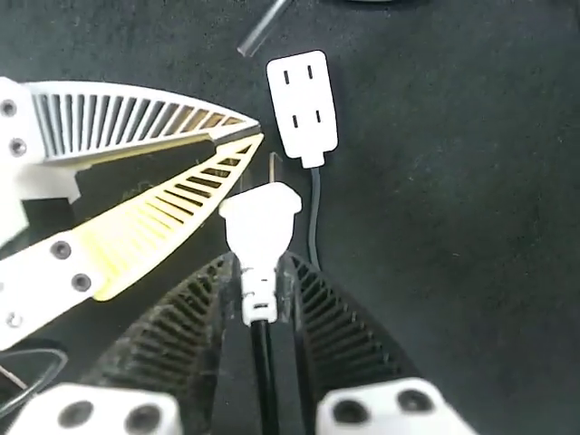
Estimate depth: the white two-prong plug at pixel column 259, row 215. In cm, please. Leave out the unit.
12.8
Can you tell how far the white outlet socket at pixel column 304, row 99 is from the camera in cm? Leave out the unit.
20.5
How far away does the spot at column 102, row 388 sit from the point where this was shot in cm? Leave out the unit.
7.9
